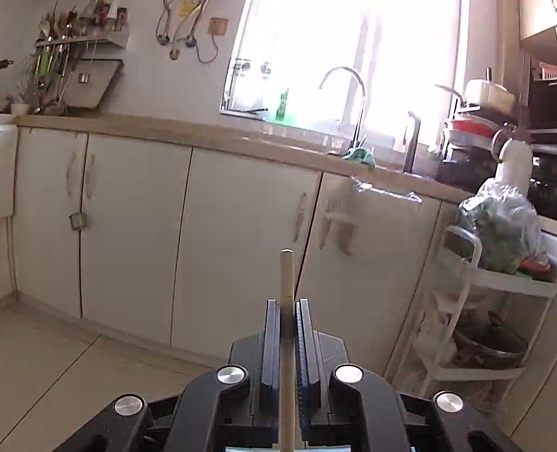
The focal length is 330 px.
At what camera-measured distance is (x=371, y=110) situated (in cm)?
143.7

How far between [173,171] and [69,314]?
71.3cm

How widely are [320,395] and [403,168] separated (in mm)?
1372

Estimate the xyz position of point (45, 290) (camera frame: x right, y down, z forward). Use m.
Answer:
(-0.903, 0.247, 1.023)

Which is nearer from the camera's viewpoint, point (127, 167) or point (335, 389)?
point (335, 389)

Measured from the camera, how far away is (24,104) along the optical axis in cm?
116.4

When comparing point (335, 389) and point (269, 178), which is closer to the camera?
point (335, 389)

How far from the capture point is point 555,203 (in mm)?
892

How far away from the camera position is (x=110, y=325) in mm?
1042

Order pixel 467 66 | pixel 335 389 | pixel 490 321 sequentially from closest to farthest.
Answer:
pixel 335 389, pixel 490 321, pixel 467 66

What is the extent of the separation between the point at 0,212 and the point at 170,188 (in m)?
0.703

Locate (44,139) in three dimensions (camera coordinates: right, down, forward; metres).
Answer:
(-0.801, -0.297, 0.891)

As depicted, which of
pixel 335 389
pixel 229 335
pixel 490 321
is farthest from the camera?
pixel 229 335

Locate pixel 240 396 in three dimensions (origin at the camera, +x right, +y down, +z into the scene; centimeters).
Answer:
(-1.0, 4.3, 7.5)

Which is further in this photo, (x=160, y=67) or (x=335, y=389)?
(x=160, y=67)

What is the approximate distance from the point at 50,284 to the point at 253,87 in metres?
1.204

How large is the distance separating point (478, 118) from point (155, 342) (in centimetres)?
145.7

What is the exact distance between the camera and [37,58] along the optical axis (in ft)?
3.830

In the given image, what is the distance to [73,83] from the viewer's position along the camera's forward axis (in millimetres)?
1226

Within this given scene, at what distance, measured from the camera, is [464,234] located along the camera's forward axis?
73.4cm

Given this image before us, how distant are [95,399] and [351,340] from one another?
2.697ft

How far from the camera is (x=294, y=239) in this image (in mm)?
925

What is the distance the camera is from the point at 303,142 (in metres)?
1.416
